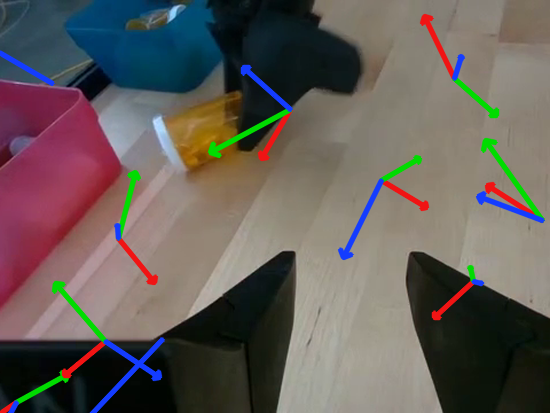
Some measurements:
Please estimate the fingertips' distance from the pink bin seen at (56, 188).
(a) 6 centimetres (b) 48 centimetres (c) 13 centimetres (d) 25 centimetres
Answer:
(d) 25 centimetres
